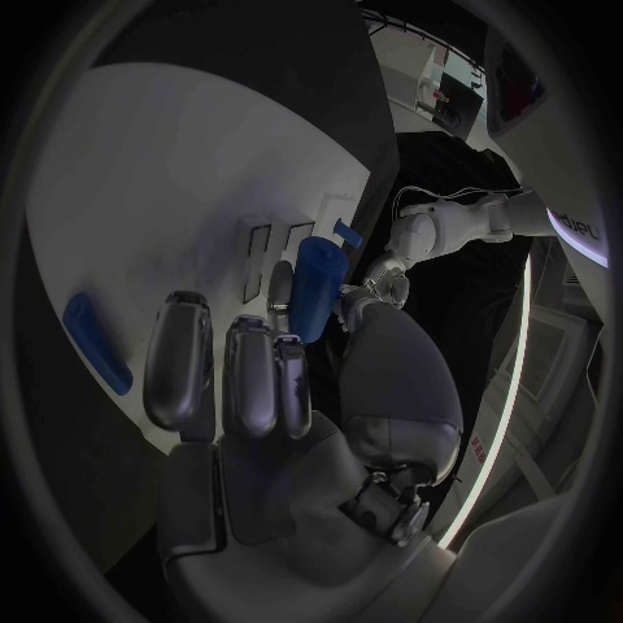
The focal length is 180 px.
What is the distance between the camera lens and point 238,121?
65 millimetres

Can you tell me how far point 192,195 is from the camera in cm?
6.7

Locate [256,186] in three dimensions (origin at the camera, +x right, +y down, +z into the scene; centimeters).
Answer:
(-3.2, -6.4, 9.9)

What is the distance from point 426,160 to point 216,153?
5.079ft

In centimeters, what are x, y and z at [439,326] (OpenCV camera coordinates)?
(75.7, 7.1, 83.3)

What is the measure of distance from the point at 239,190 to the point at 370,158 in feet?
0.901

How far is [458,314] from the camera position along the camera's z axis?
79.4cm

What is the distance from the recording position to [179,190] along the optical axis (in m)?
0.060

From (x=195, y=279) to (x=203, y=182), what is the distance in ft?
0.151

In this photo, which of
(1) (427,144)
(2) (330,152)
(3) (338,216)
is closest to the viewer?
(2) (330,152)

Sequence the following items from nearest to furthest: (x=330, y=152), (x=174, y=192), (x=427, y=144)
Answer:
(x=174, y=192)
(x=330, y=152)
(x=427, y=144)

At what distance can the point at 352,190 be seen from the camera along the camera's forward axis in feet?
0.803

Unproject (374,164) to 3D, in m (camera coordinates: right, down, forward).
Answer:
(0.132, -0.230, 0.282)

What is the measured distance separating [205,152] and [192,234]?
34 millimetres

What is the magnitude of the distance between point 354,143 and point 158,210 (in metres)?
0.226

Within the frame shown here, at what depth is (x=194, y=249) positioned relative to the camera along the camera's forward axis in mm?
83

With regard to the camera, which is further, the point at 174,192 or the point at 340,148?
the point at 340,148

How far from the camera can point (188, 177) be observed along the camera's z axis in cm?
6.1

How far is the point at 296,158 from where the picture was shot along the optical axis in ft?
0.376

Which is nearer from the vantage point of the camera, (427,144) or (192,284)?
(192,284)

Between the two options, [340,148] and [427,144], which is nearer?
[340,148]

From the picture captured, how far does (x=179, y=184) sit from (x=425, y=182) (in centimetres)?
147.2

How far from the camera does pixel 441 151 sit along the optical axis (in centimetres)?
89.8
